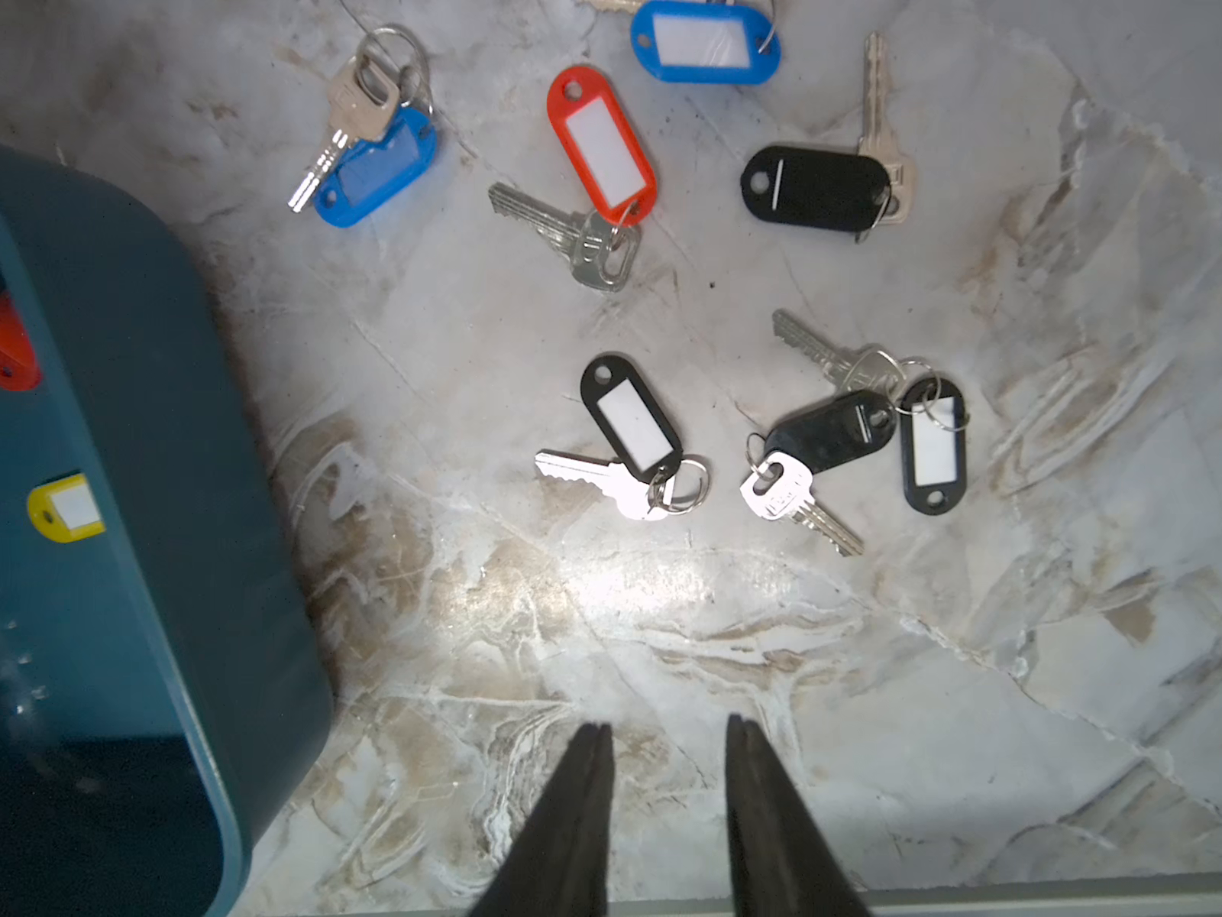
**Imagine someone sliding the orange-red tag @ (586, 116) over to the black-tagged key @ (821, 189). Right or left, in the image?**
right

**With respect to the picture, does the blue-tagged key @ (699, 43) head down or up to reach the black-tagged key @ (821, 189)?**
down

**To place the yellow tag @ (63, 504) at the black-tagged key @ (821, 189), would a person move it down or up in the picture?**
up

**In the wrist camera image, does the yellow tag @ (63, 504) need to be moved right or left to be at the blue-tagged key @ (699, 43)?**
right

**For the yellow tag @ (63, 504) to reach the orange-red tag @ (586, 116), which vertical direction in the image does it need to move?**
up

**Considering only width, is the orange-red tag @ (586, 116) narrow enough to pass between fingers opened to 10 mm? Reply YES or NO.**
NO

